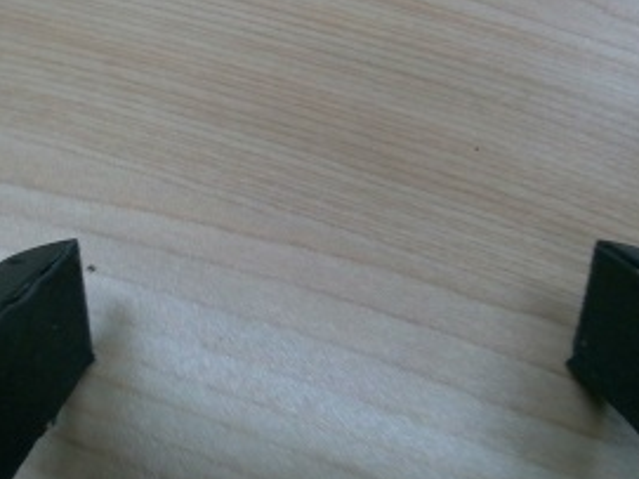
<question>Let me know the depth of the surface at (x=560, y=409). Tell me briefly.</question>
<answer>I'd estimate 96 millimeters.</answer>
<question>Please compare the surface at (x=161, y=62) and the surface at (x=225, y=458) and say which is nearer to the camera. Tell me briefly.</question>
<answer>The closer one is the surface at (x=225, y=458).</answer>
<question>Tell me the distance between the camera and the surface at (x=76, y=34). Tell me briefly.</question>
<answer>128 millimeters.</answer>
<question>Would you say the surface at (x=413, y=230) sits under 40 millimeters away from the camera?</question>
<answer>Nope</answer>
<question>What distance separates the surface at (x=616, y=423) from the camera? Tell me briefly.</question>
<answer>It's 96 millimeters away.</answer>
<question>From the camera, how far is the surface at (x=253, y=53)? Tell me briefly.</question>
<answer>The surface at (x=253, y=53) sits about 129 millimeters away.</answer>
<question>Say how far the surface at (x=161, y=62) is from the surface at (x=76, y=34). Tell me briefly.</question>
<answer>My estimate is 25 millimeters.</answer>
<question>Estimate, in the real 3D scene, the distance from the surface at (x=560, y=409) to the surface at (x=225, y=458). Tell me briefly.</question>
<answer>60 millimeters or so.</answer>
